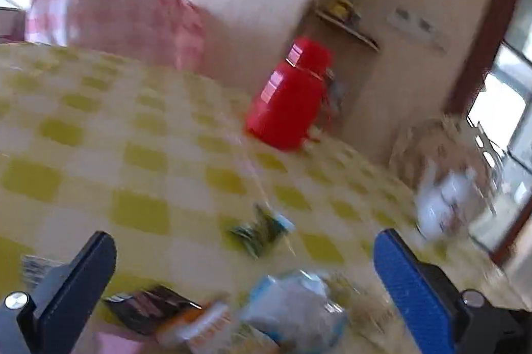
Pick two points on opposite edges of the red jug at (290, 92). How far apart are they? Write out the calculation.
True span ≈ 12.1 cm
Endpoints: (268, 81), (320, 107)
Span in the image = √((320 − 268)² + (107 − 81)²) = 58 px
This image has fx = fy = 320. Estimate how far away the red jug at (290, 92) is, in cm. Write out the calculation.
Distance from the camera = focal length × true span ÷ span in the image = 320 × 12.1 ÷ 58 = 66.8 cm
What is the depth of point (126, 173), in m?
0.331
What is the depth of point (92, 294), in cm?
8.4
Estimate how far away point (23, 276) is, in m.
0.157
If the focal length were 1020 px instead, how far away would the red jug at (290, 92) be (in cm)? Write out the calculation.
Distance from the camera = focal length × true span ÷ span in the image = 1020 × 12.1 ÷ 58 = 212.8 cm
